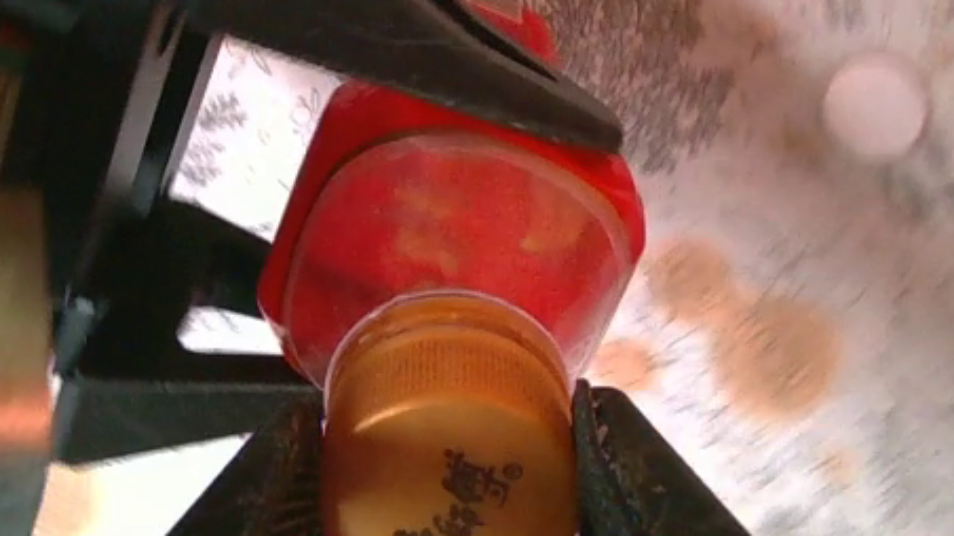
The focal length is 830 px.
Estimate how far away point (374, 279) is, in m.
0.12
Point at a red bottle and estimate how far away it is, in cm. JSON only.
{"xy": [454, 258], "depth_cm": 12.2}
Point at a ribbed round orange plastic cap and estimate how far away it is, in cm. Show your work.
Location: (450, 513)
Edge pixels: (326, 452), (573, 452)
Span in pixels = 573 - 326 = 247 px
True span ≈ 2.5 cm
Distance = focal length * true span / span in pixels = 830 * 2.5 / 247 = 8.4 cm
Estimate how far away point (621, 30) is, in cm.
31.1
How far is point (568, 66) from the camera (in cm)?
30.9
